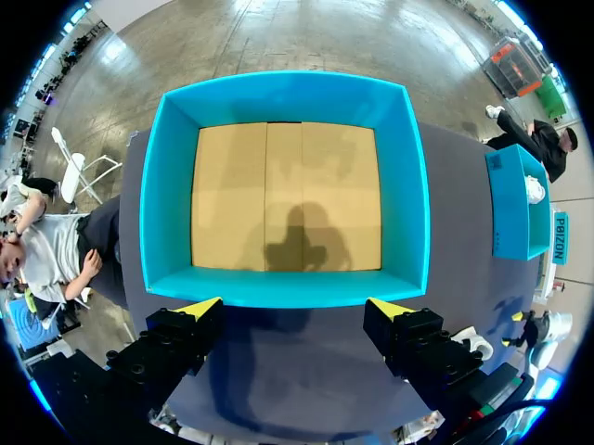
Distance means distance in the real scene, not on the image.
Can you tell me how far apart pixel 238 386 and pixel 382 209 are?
1.668 feet

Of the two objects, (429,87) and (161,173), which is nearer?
(161,173)

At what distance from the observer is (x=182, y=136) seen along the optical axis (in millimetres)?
278

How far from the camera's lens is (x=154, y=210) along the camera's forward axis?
0.741 feet

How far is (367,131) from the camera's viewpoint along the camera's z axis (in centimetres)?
33.9

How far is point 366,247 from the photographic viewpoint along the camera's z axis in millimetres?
339

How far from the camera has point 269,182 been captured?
1.110 ft

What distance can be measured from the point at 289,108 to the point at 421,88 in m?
1.741

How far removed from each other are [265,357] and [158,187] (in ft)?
1.227

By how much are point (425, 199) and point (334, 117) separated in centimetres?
22.1

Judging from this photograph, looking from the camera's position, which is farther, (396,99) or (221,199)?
(221,199)

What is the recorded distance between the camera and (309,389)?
0.342 m

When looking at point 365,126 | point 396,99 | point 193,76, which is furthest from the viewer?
point 193,76

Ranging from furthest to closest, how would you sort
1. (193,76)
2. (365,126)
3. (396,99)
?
(193,76) > (365,126) > (396,99)

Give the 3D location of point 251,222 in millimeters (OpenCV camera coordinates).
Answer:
(-77, -9, 338)

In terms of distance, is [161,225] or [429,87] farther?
[429,87]

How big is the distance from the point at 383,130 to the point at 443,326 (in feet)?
1.586

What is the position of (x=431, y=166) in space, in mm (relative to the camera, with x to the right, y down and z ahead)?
(302, -135, 345)

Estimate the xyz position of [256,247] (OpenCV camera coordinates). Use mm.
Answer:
(-67, 36, 338)

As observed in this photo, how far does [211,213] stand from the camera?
337 millimetres

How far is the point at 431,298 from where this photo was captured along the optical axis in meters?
0.345

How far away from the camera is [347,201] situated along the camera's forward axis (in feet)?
1.112

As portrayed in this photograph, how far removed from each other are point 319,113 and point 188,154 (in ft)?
0.826
